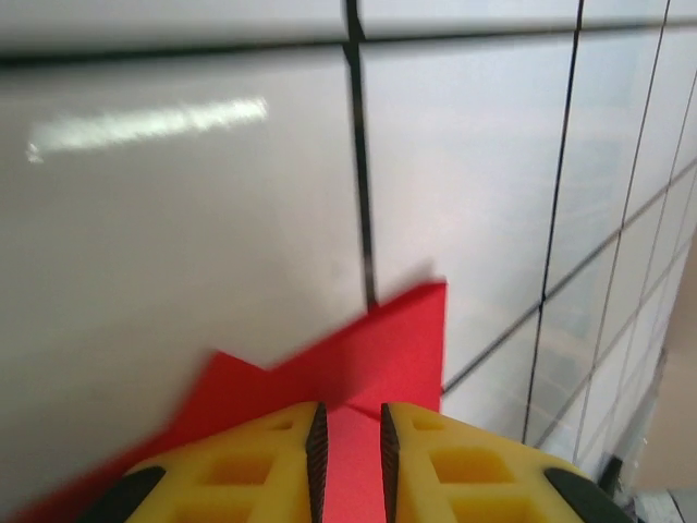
<question>Determine the additional camera distance of the spot at (453, 361) over the spot at (321, 286). Tell me briefly.</question>
<answer>I'd say 49 millimeters.</answer>
<question>Determine the additional camera distance of the spot at (475, 246) over the spot at (207, 215). Tell me briefly.</question>
<answer>I'd say 61 millimeters.</answer>
<question>Determine the additional camera distance of the spot at (543, 397) over the spot at (41, 449). Tell me briefly.</question>
<answer>I'd say 160 millimeters.</answer>
<question>what is distance between the spot at (41, 449) and the spot at (207, 215)
Tell me briefly.</question>
<answer>Roughly 38 millimeters in a straight line.</answer>
<question>From the spot at (543, 397), how far is the spot at (321, 286)? Tell me briefly.</question>
<answer>roughly 179 millimeters</answer>
<question>Could you check if the spot at (123, 138) is closer to the camera than 30 millimeters? Reply YES or NO.</question>
<answer>NO.</answer>
